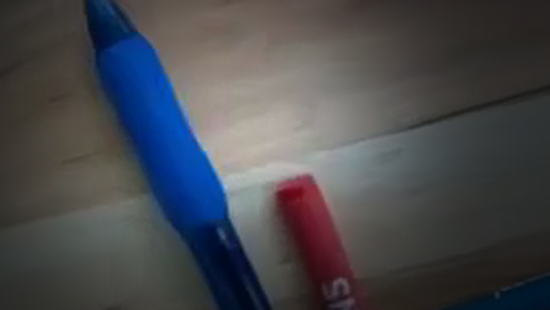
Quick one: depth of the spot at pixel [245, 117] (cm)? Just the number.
13.2

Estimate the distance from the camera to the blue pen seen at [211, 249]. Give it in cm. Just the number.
12.7

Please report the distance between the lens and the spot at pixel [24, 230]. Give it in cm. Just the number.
12.2

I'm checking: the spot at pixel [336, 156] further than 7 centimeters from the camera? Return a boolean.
true

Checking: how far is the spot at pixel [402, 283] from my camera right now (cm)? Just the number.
14.2

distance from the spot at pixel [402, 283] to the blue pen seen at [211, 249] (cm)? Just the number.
4.2

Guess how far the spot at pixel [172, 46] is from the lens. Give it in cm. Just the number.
12.8

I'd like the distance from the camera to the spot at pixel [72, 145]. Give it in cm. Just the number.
12.3

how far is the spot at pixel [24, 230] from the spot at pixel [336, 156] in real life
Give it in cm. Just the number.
6.1

